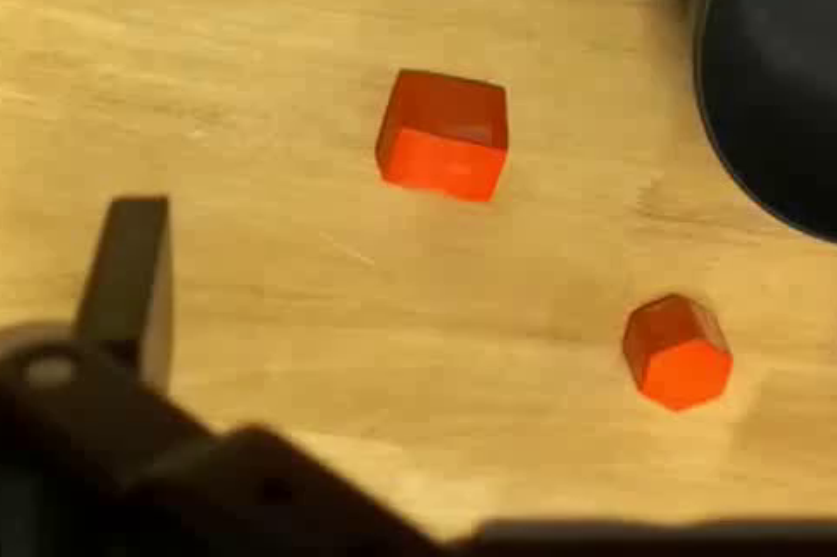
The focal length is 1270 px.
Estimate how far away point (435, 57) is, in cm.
46.2
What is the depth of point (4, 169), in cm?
48.6
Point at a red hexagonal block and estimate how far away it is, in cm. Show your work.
Position in the image: (675, 354)
Opposite edges: (656, 297), (696, 407)
Size in pixels = √((696 − 656)² + (407 − 297)²) = 117 px
True size ≈ 4.7 cm
Depth = focal length × true size / size in pixels = 1270 × 4.7 / 117 = 51.0 cm
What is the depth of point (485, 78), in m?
0.467
